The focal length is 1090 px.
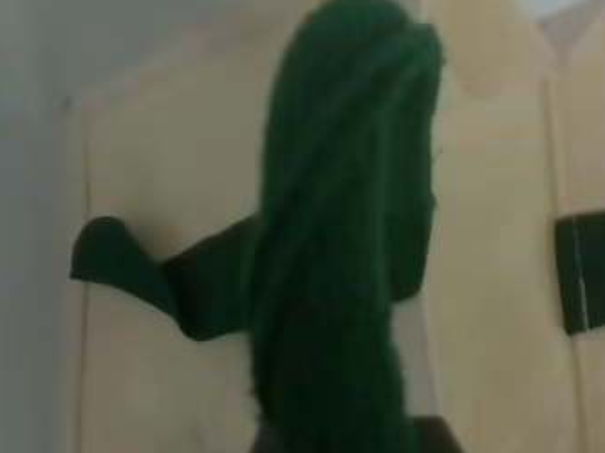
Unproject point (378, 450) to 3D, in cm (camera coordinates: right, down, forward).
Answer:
(0.7, 1.9, 9.5)

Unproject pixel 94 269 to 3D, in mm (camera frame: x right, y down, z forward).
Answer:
(-82, 17, 436)

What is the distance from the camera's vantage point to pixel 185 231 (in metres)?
0.43

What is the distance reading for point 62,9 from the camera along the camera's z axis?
0.49m

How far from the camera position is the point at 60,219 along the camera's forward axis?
1.525 ft

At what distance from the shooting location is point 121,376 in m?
0.44

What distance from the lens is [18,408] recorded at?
17.57 inches

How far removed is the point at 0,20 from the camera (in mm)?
483

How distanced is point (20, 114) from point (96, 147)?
1.44 inches

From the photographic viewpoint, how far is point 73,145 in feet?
1.55

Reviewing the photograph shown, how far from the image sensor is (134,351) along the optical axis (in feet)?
1.43

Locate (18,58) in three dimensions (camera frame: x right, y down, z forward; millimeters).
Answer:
(-123, -73, 480)

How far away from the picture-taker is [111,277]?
1.414 feet
